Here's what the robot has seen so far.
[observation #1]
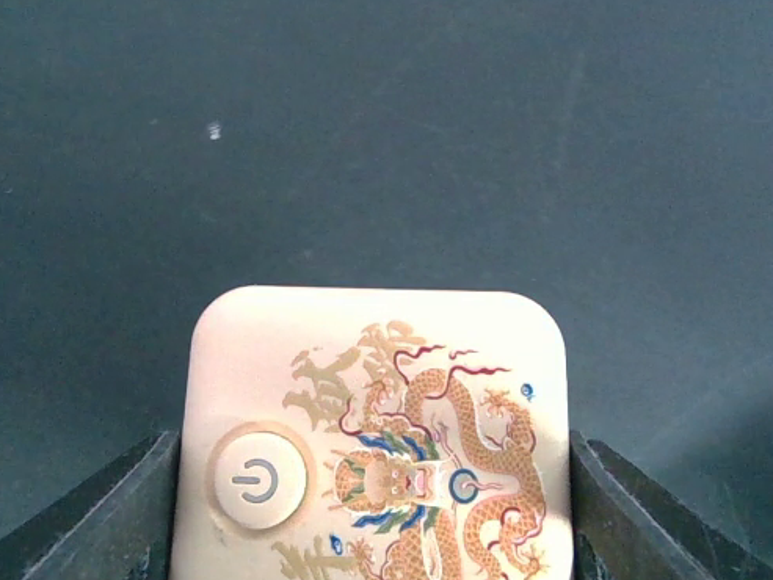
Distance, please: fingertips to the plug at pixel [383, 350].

1.8 cm

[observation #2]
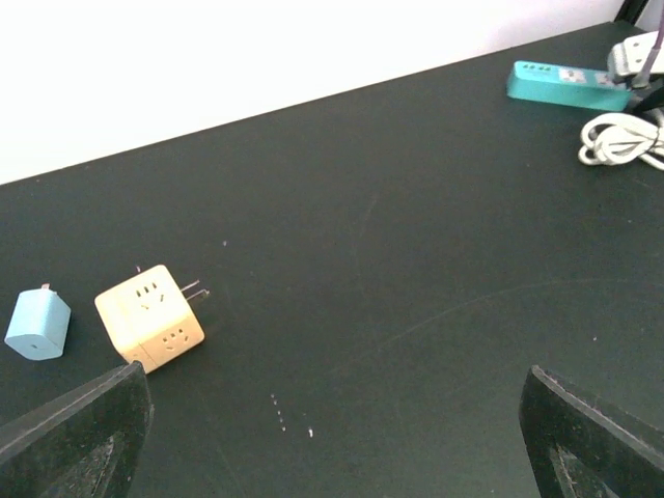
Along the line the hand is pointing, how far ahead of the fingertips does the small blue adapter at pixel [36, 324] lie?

18.1 cm

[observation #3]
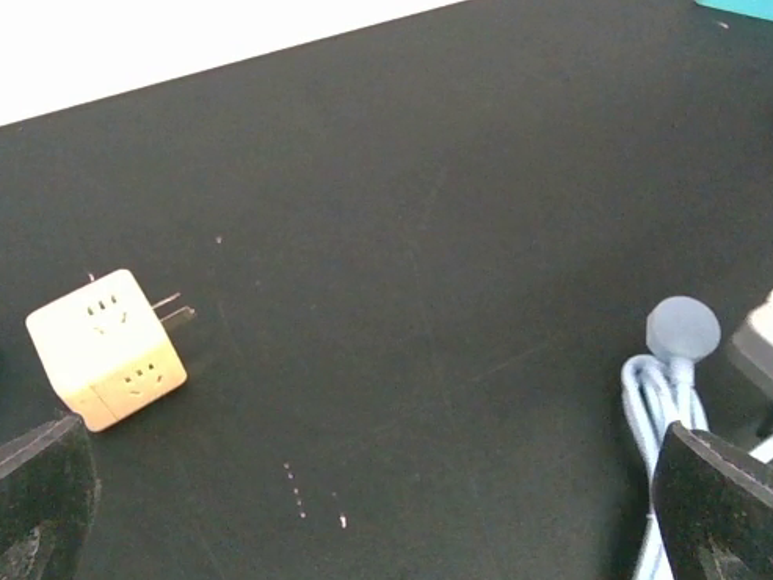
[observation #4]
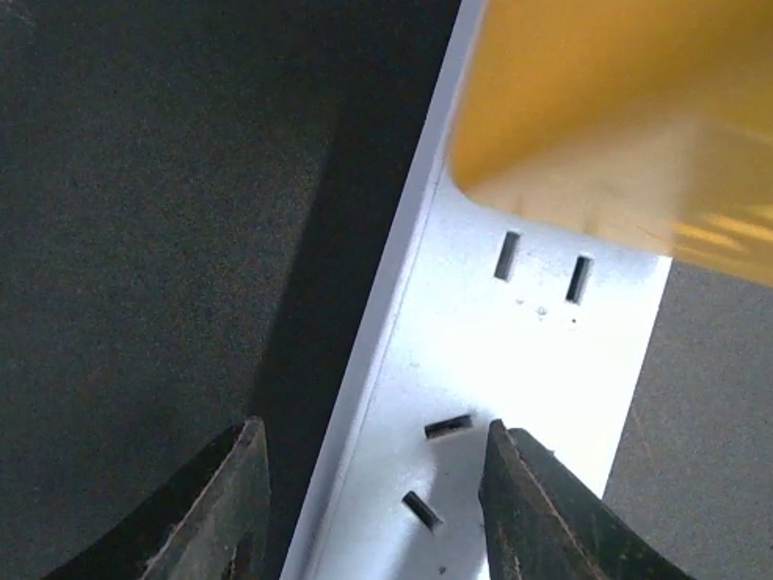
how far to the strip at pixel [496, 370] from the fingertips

2.4 cm

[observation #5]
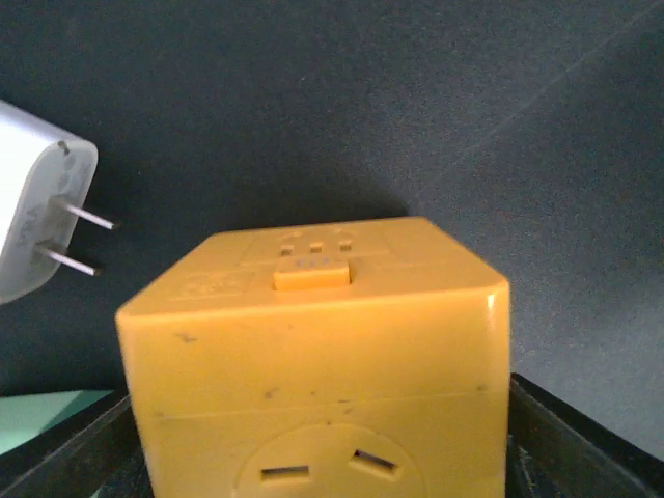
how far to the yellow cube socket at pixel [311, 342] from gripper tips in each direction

Left: 0.3 cm / up: 3.4 cm / back: 2.4 cm

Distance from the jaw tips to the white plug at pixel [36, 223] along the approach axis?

1.3 cm

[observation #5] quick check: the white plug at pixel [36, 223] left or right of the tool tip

Left

